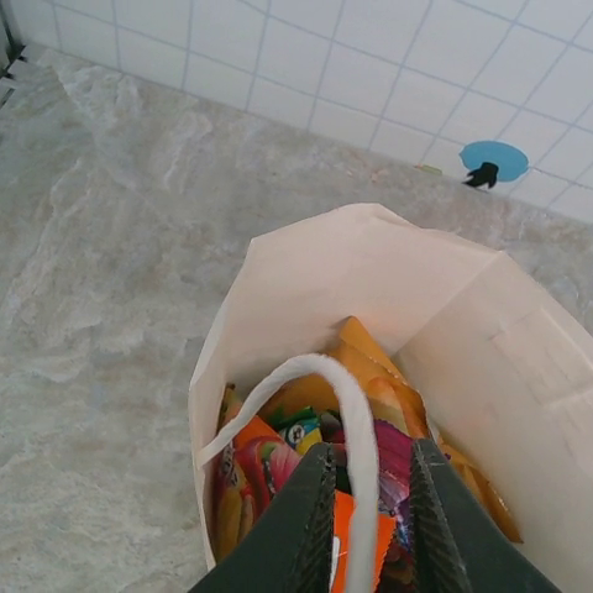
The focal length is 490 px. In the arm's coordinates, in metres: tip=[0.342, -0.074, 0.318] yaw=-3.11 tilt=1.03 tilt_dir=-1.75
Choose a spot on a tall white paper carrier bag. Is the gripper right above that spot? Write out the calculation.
Tall white paper carrier bag: at (514, 382)
Going straight down, the gripper lands at: (229, 543)
Gap right in the picture ≈ 0.108 m
Gap up in the picture ≈ 0.063 m
Picture right, in the arm's axes = (cos(yaw), sin(yaw)) = (cos(-3.11), sin(-3.11)) = (-1.000, -0.032)
Picture up, in the arm's axes = (-sin(yaw), cos(yaw)) = (0.032, -1.000)
Move = gap right * picture right + gap up * picture up = 0.108 * (-1.000, -0.032) + 0.063 * (0.032, -1.000) = (-0.106, -0.066) m
Target = tip + move = (0.342, -0.074) + (-0.106, -0.066) = (0.236, -0.140) m
Length of the move = sqrt((-0.106)^2 + (-0.066)^2) = 0.125 m
Lined up (within 0.02 m)? 0.125 >= 0.02, so no
